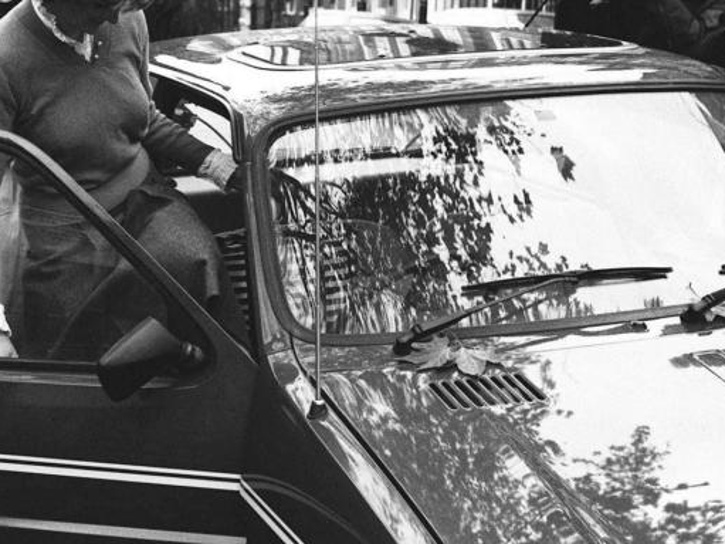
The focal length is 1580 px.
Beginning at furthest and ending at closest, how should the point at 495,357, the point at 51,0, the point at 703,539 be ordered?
the point at 51,0, the point at 495,357, the point at 703,539

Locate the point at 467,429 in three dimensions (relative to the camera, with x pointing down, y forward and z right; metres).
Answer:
(0.32, 3.25, 0.22)

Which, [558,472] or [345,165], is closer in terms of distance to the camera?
[558,472]

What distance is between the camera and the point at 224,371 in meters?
3.59

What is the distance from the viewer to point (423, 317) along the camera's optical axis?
367 cm

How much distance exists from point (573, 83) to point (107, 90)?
1263 mm

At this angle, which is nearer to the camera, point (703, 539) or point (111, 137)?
point (703, 539)

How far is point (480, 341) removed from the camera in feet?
11.9

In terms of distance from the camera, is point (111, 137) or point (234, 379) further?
point (111, 137)

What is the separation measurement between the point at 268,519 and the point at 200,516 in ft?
0.80

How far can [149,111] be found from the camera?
4.44 metres

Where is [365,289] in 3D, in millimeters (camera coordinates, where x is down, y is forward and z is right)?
(40, 3701, 7)

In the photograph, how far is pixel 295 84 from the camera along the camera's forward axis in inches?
167

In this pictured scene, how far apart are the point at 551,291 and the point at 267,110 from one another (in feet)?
2.98

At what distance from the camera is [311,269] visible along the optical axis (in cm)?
373

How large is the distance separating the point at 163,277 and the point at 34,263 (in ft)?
1.27

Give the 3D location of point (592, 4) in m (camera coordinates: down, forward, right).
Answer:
(-1.17, 6.92, 1.01)

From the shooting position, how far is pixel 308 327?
3635 mm

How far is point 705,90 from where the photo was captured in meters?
4.43

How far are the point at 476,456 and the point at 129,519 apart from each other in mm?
942

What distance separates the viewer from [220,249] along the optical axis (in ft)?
13.0

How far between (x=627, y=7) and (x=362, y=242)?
3.24 meters

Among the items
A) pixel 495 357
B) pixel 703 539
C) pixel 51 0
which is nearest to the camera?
pixel 703 539
